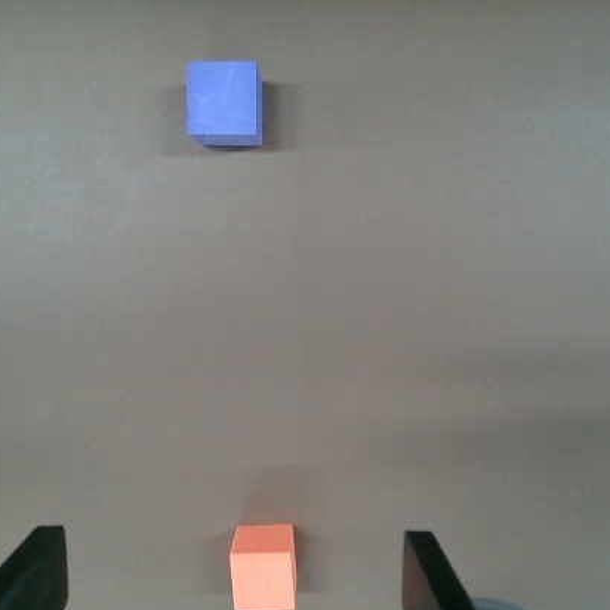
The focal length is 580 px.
Q: Express, in the camera's frame, the shift needed to bring the orange block near column 262, row 555 to the location of the blue block near column 225, row 111: left/right, up/down, forward/back.
A: 0.030 meters to the left; 0.408 meters up; 0.073 meters back
Q: Quick check: is the blue block near column 225, row 111 too wide for fingers that open to 0.08 meters? (yes/no)
A: no
